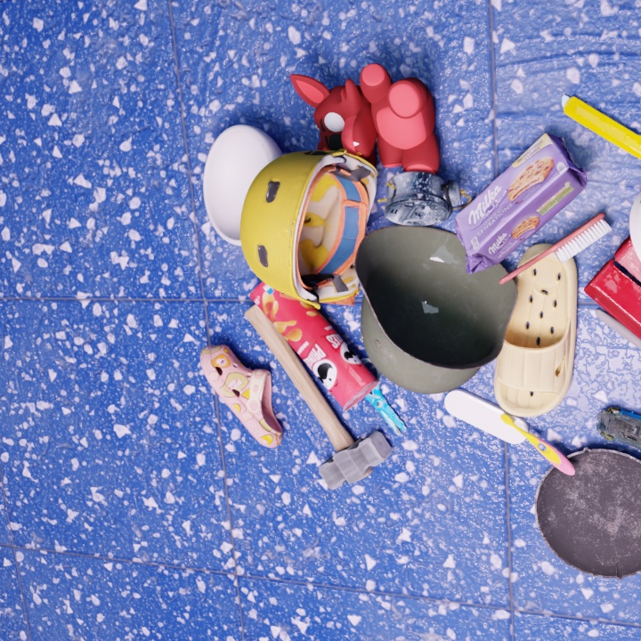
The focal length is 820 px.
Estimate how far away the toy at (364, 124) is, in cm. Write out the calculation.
Endpoints: (299, 96), (433, 96)
Physical size: about 18.5 cm
Size in pixels = 433 - 299 = 134 px
Depth = focal length * physical size / size in pixels = 820 * 18.5 / 134 = 113.2 cm
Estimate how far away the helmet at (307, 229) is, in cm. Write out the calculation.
Endpoints: (316, 151), (316, 307)
Physical size: about 20.6 cm
Size in pixels = 307 - 151 = 156 px
Depth = focal length * physical size / size in pixels = 820 * 20.6 / 156 = 108.3 cm
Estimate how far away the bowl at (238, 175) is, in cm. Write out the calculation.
Endpoints: (263, 131), (217, 232)
Physical size: about 16.7 cm
Size in pixels = sqrt((263 - 217)^2 + (232 - 131)^2) = 111 px
Depth = focal length * physical size / size in pixels = 820 * 16.7 / 111 = 123.4 cm
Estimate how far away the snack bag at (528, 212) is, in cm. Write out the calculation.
Endpoints: (467, 272), (581, 168)
Physical size: about 20.9 cm
Size in pixels = sqrt((581 - 467)^2 + (272 - 168)^2) = 154 px
Depth = focal length * physical size / size in pixels = 820 * 20.9 / 154 = 111.3 cm
